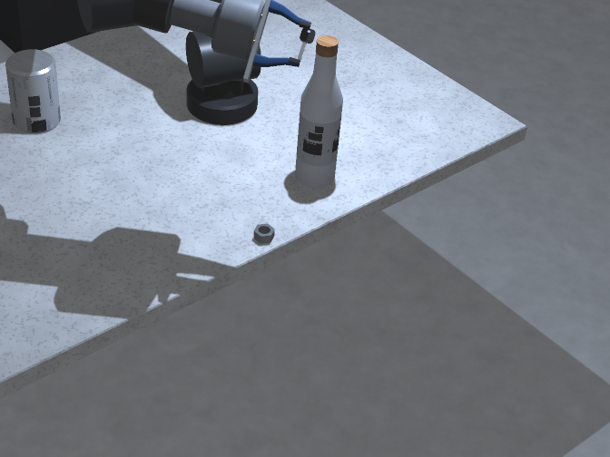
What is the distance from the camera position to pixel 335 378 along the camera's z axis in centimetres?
236.2

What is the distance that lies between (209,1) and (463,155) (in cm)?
52.4

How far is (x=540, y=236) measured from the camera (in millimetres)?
2787

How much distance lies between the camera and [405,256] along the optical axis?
2.691 meters

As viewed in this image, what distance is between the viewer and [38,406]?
2242mm

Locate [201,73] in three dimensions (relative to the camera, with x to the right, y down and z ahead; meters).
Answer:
(-0.158, -0.237, 1.643)

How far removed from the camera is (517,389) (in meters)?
2.376

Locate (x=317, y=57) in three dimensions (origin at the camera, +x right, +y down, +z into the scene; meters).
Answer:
(0.017, -0.234, 1.477)

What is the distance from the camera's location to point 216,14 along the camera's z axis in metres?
1.340

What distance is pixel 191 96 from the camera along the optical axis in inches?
66.89

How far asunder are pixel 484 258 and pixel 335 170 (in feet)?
3.884

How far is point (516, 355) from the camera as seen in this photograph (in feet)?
8.053

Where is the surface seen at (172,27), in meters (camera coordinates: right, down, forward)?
(-0.237, -0.360, 1.925)

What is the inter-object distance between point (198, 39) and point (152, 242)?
348mm

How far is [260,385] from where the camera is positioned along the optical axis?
2330 mm
